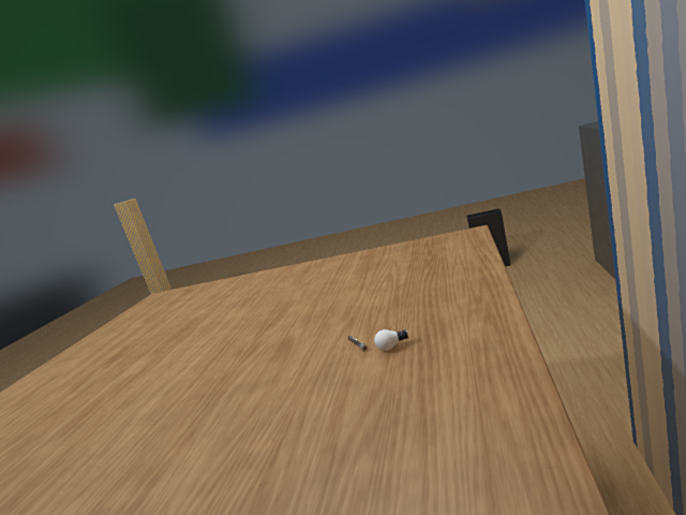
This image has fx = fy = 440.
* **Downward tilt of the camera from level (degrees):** 15°
